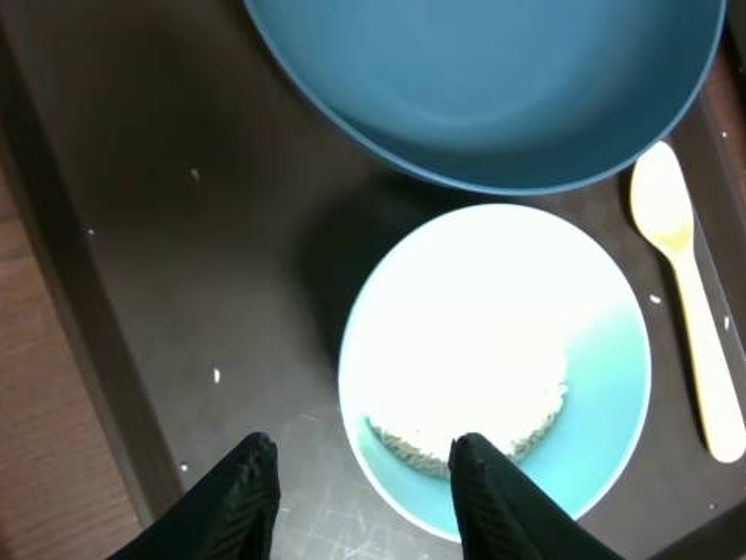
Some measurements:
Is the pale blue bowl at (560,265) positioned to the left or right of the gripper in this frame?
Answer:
right
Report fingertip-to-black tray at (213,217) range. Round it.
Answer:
0.14 metres
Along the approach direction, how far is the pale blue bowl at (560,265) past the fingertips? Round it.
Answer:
0.11 metres
